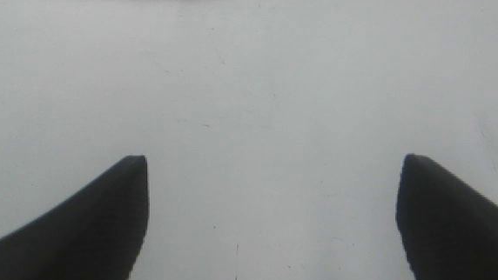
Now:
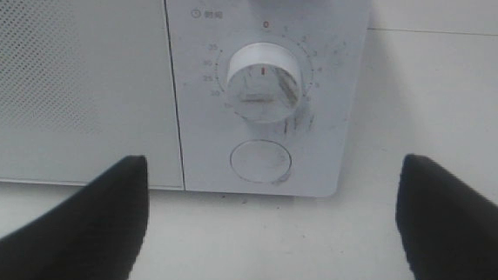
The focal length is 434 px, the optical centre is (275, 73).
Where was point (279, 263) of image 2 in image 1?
[175, 20]
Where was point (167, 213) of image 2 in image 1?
[120, 0]
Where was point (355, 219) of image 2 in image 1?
[220, 4]
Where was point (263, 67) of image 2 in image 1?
out of view
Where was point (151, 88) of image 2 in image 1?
out of view
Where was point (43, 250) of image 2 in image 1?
on the gripper
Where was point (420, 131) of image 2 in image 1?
out of view
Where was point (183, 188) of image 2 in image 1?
out of view
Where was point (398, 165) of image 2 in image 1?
out of view
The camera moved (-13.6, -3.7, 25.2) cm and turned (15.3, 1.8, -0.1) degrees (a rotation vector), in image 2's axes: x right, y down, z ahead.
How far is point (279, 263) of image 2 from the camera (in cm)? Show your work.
Match in image 1: (175, 20)
Lens distortion: small
With the camera's turn undone = (175, 20) rotated by (-15.3, -1.8, 0.1) degrees = (160, 136)
Shift in y = 136 - 263 = -127 px
Pixels from centre = 136 - 73 = 63 px
Depth = (focal length · move down - pixels from centre · move ahead) / shift = (434 · (-3.7) - 63 · 25.2) / (-127) = (-1605.8 - 1587.6) / (-127) = -3193.4 / (-127) = 25.1 cm
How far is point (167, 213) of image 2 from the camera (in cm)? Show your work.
Match in image 1: (120, 0)
Lens distortion: small
With the camera's turn undone = (120, 0) rotated by (-15.3, -1.8, 0.1) degrees = (106, 116)
Shift in y = 116 - 213 = -97 px
Pixels from centre = 116 - 73 = 43 px
Depth = (focal length · move down - pixels from centre · move ahead) / shift = (434 · (-3.7) - 43 · 25.2) / (-97) = (-1605.8 - 1083.6) / (-97) = -2689.4 / (-97) = 27.7 cm
